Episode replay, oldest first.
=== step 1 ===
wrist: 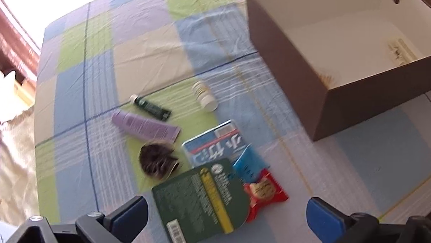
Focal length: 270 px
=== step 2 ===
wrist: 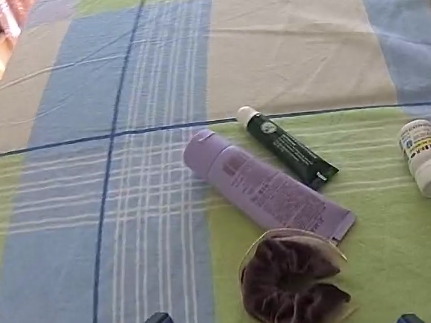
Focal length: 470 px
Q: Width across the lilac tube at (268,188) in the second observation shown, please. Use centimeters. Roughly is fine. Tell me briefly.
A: My estimate is 4 cm.
